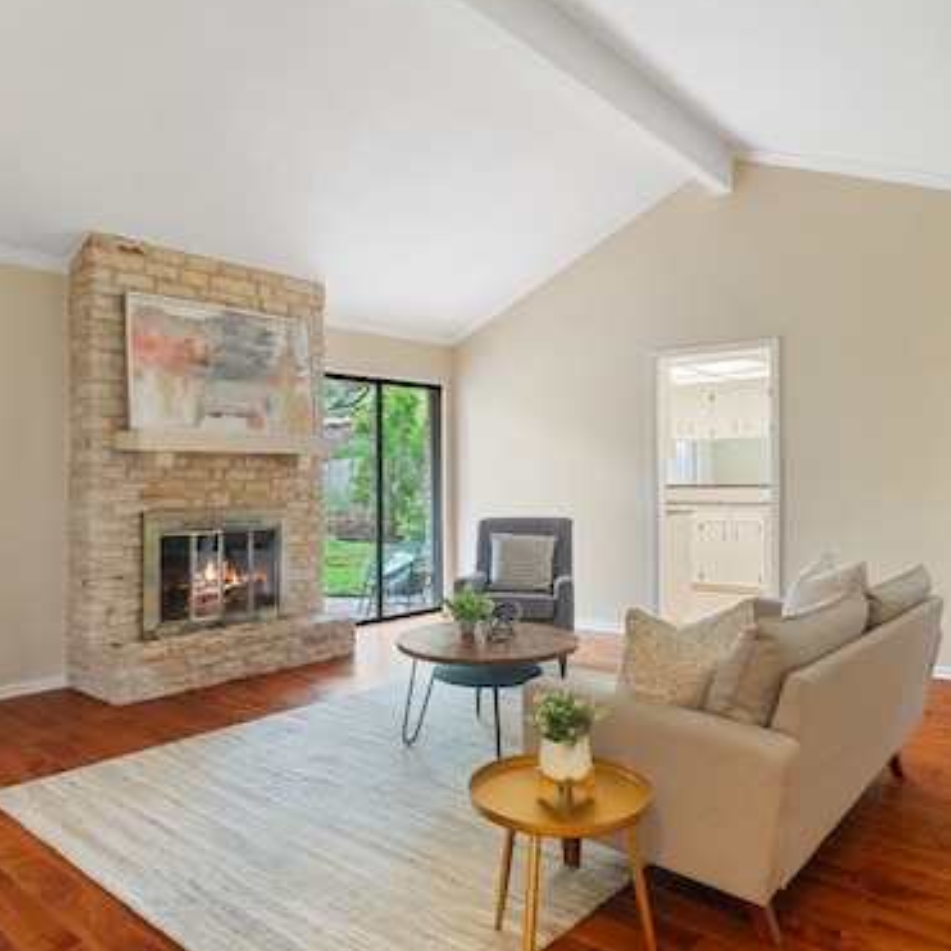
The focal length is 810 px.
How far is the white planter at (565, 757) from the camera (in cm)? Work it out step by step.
Opposite edges: (538, 759), (593, 759)
Actual size: about 14.3 cm
Apparent size = 593 - 538 = 55 px
Depth = focal length * actual size / apparent size = 810 * 14.3 / 55 = 210.6 cm
